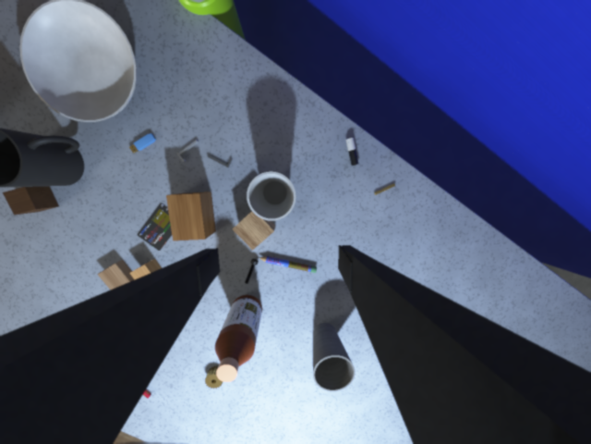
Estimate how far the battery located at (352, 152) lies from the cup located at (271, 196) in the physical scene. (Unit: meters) 0.176 m
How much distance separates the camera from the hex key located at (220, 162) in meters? 0.413 m
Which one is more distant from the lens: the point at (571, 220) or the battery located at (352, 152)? The point at (571, 220)
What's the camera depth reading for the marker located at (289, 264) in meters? 0.448 m
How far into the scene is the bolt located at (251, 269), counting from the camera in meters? 0.449 m
